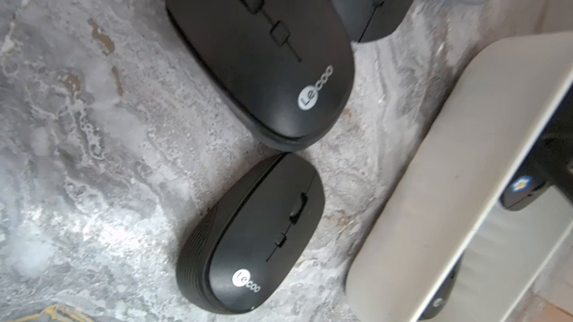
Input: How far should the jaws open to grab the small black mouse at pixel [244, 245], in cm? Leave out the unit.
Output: 5.5
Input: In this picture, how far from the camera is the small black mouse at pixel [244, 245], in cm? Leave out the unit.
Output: 14.8
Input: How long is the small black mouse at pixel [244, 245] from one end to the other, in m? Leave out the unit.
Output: 0.092
